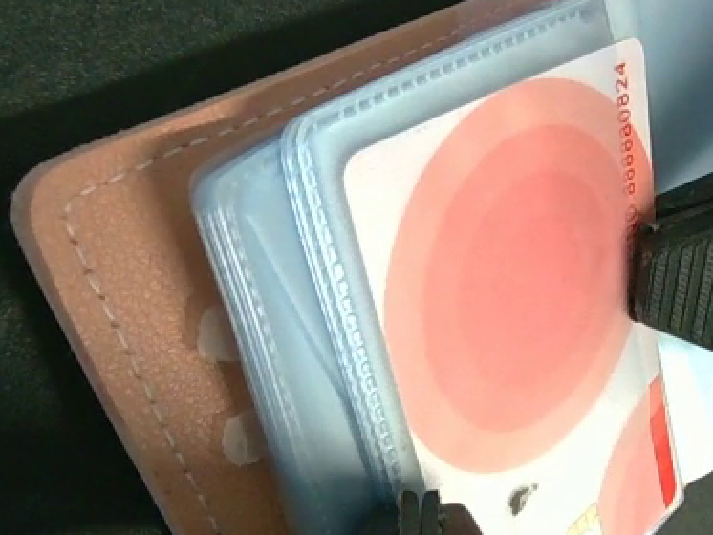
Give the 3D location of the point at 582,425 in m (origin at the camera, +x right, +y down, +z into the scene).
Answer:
(0.034, 0.024, 0.111)

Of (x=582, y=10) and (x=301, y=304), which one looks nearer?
(x=301, y=304)

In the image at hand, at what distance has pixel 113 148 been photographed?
7.3cm

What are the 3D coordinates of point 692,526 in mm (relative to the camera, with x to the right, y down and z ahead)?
(74, 57, 158)

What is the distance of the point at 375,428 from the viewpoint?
0.087 m

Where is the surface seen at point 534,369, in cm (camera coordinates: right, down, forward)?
(2.5, 1.4, 10.2)

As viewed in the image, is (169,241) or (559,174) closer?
(169,241)

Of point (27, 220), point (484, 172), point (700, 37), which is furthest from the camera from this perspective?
point (700, 37)

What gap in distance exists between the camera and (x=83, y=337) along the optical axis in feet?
0.239

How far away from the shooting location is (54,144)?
7.5 centimetres

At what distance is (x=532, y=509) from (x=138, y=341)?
0.062m

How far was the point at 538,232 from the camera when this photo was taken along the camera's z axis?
9.9 cm

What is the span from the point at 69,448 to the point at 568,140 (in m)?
0.071

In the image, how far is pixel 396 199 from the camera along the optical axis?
0.084m

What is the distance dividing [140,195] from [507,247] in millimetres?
46

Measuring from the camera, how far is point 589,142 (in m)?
0.103

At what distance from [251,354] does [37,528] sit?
27 millimetres

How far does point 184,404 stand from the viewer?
0.260 ft

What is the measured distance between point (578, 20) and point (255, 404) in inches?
2.58

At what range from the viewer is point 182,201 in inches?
3.05

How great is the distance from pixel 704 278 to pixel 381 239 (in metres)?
0.056

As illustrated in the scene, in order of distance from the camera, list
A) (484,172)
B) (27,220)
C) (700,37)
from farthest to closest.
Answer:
(700,37) > (484,172) > (27,220)
